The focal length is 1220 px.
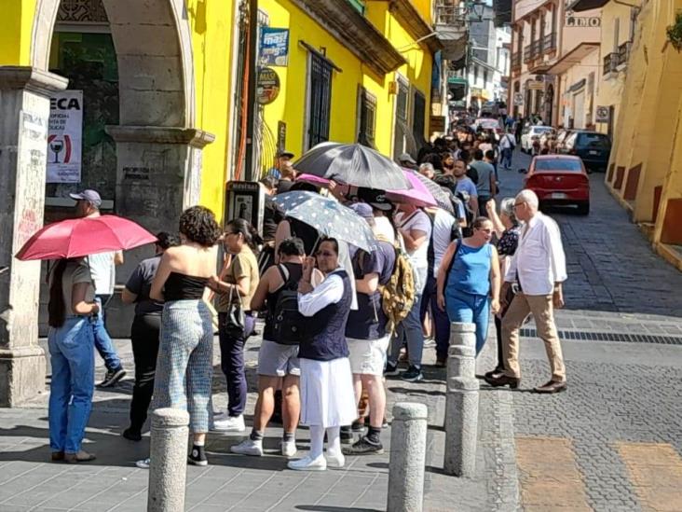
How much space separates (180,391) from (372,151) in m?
3.12

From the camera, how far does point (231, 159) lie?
50.0ft

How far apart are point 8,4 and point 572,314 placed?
949 centimetres

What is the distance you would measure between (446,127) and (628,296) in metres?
33.2

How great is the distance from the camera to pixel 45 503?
6891 millimetres

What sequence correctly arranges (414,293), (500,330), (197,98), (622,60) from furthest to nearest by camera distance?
1. (622,60)
2. (197,98)
3. (500,330)
4. (414,293)

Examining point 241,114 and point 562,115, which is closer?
point 241,114

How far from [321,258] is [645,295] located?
1209 cm

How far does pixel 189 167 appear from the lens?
43.9 feet

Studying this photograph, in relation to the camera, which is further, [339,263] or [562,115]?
[562,115]

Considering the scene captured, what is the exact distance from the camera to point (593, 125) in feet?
181

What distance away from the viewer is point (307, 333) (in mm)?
7891

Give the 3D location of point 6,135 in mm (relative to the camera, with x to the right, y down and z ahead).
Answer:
(-2617, -942, 9555)

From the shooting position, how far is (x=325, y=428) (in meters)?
7.98

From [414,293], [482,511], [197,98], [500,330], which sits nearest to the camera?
[482,511]

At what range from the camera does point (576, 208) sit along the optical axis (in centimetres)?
3077

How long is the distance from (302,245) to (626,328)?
8.15 metres

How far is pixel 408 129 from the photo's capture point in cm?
3347

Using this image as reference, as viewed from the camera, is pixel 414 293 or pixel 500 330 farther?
pixel 500 330

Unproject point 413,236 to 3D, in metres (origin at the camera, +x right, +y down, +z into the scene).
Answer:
(0.67, -0.18, 11.34)

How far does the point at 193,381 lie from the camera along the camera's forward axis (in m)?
7.89

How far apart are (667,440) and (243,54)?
8.06 metres

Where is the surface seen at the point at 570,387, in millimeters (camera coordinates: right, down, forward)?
(2155, 1233, 11445)
